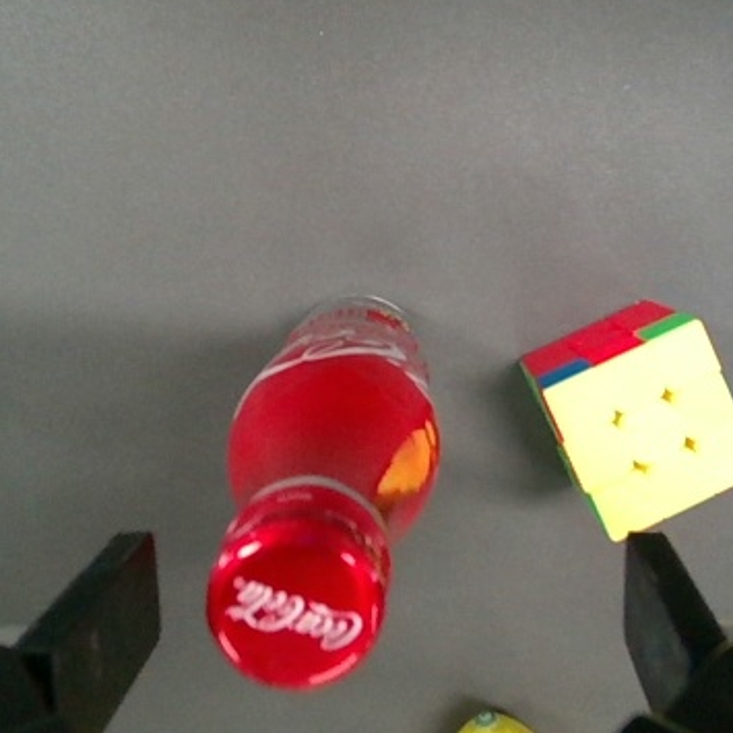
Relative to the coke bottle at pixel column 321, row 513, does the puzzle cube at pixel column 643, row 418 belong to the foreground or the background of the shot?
the background
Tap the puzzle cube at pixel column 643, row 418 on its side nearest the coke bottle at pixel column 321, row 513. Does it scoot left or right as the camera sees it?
right
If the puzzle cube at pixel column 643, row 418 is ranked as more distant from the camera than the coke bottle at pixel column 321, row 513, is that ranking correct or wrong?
correct
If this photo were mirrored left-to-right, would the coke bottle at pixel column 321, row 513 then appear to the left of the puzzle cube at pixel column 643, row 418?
no
